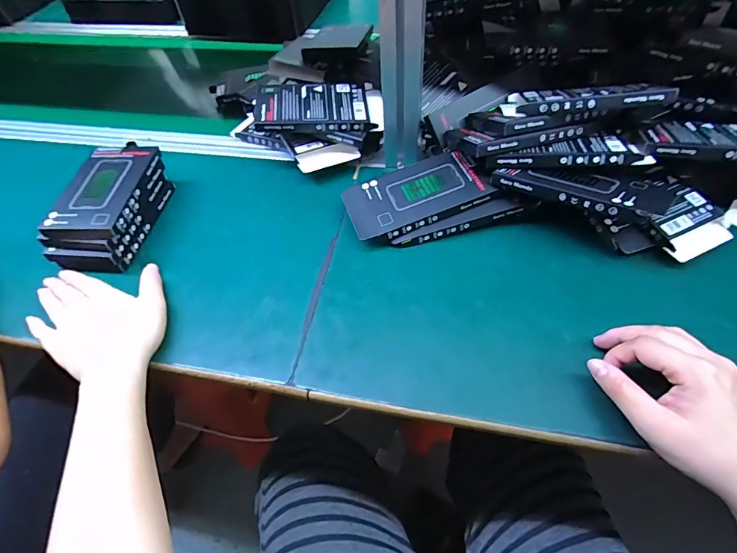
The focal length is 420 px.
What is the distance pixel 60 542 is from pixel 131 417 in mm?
83

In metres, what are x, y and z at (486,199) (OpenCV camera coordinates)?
(0.123, -0.080, 0.435)

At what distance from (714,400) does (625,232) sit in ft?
0.629

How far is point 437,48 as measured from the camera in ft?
1.658

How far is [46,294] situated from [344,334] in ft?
0.993

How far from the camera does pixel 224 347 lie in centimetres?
38.7

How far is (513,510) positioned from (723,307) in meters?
0.352

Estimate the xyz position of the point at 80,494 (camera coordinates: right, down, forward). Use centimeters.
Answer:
(-19.8, 15.0, 28.7)

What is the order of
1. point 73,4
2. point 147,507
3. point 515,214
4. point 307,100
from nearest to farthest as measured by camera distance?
point 147,507 < point 515,214 < point 307,100 < point 73,4

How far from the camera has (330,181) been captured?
51.4cm

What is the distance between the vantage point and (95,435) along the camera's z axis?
1.002 ft

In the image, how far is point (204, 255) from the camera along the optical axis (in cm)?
45.6

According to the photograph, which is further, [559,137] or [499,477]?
[499,477]

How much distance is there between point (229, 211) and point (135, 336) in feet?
0.625

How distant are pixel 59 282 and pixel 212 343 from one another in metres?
0.185

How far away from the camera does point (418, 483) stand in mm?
961

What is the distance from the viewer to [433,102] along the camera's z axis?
1.660 ft

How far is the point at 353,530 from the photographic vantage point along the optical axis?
475 millimetres

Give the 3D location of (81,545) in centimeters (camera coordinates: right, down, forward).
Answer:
(-18.7, 17.6, 27.2)

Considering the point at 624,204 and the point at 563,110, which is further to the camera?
the point at 563,110

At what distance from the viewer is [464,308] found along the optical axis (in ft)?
1.310

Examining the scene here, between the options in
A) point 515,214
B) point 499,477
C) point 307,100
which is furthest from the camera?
point 499,477

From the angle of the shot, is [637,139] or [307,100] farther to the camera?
[307,100]
